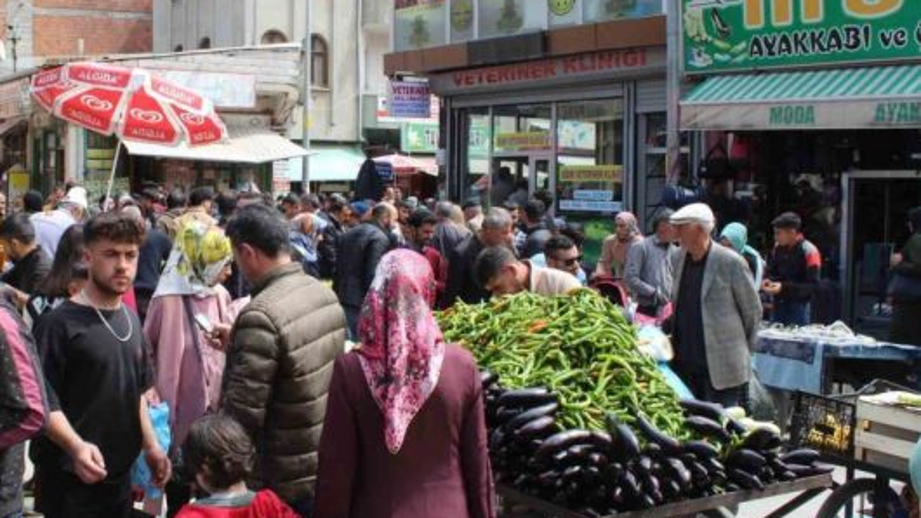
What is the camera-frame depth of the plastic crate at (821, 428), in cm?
507.4
